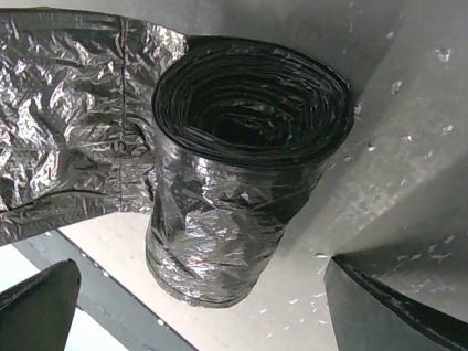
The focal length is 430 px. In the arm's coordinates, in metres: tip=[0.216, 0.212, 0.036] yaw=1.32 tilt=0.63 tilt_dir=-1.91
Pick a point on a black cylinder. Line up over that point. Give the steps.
Black cylinder: pixel (253, 117)
Going straight down, the gripper lands at: (245, 221)
Offset right in the picture ≈ 0.010 m
Offset up in the picture ≈ 0.061 m
Picture right, in the arm's axes = (cos(yaw), sin(yaw)) = (cos(1.32), sin(1.32)) = (0.248, 0.969)
Picture up, in the arm's axes = (-sin(yaw), cos(yaw)) = (-0.969, 0.248)
Move = offset right × picture right + offset up × picture up = 0.010 × (0.248, 0.969) + 0.061 × (-0.969, 0.248) = (-0.057, 0.025) m
New position = tip + move = (0.216, 0.212) + (-0.057, 0.025) = (0.159, 0.237) m
Distance to move = √((-0.057)² + 0.025²) = 0.062 m
Lined up to begin with (within 0.02 m)? 0.062 ≥ 0.02, so no
